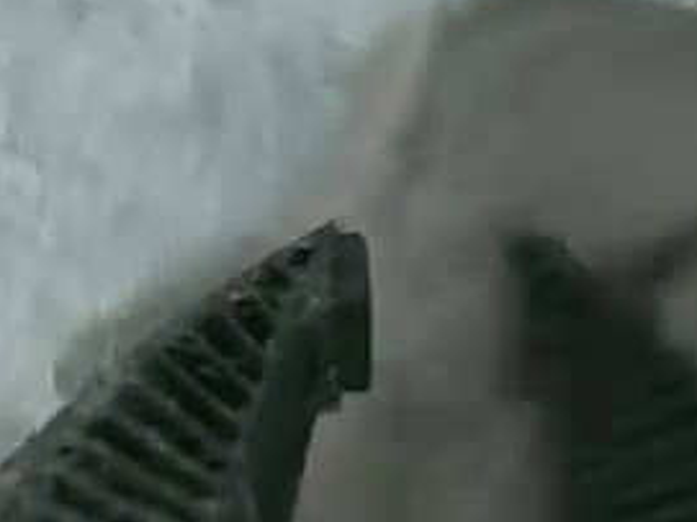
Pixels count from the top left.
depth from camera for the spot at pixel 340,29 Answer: about 22.9 centimetres
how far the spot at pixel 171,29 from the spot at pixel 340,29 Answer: about 3.3 centimetres
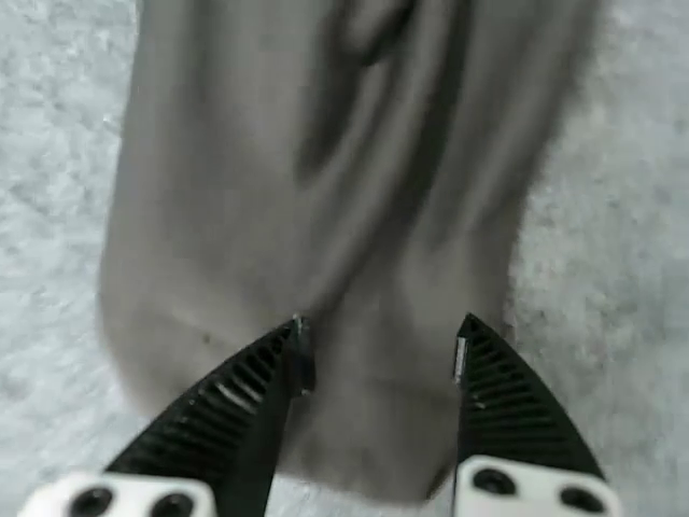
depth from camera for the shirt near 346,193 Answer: about 15.1 centimetres
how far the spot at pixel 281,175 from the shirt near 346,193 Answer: about 2.1 centimetres
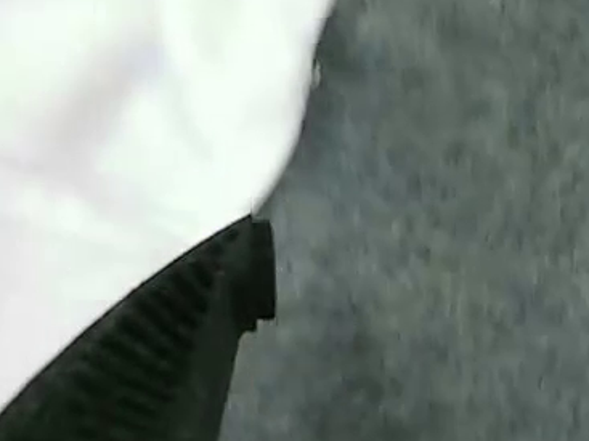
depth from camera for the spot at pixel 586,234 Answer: about 21.7 centimetres
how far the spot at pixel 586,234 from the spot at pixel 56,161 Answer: about 15.1 centimetres
